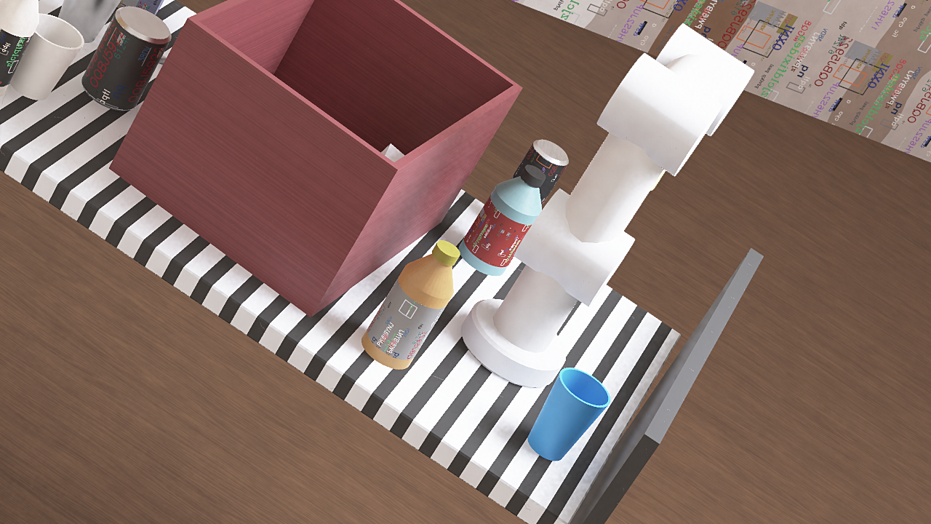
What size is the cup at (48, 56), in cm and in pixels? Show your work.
Physical span ≈ 10.1 cm
Endpoints: (31, 98), (64, 21)
Apparent span = sqrt((64 - 31)^2 + (98 - 21)^2) = 84 px
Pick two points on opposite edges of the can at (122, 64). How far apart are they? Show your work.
Physical span ≈ 12.7 cm
Endpoints: (102, 105), (149, 12)
Apparent span = sqrt((149 - 102)^2 + (105 - 12)^2) = 104 px
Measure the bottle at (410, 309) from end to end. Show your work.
Physical span ≈ 16.4 cm
Endpoints: (379, 361), (451, 244)
Apparent span = sqrt((451 - 379)^2 + (361 - 244)^2) = 137 px
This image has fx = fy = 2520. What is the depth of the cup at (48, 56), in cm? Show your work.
Depth = focal length * physical span / apparent span = 2520 * 10.1 / 84 = 303.0 cm
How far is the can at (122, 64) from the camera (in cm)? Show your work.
Depth = focal length * physical span / apparent span = 2520 * 12.7 / 104 = 307.7 cm
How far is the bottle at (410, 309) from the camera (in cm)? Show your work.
Depth = focal length * physical span / apparent span = 2520 * 16.4 / 137 = 301.7 cm
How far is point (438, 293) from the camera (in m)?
2.88
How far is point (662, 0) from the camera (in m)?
6.35
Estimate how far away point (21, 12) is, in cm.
291.4
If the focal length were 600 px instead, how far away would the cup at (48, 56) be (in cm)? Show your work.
Depth = focal length * physical span / apparent span = 600 * 10.1 / 84 = 72.1 cm
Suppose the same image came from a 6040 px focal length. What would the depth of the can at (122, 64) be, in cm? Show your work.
Depth = focal length * physical span / apparent span = 6040 * 12.7 / 104 = 737.6 cm
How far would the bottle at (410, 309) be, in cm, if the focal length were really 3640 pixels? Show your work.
Depth = focal length * physical span / apparent span = 3640 * 16.4 / 137 = 435.7 cm
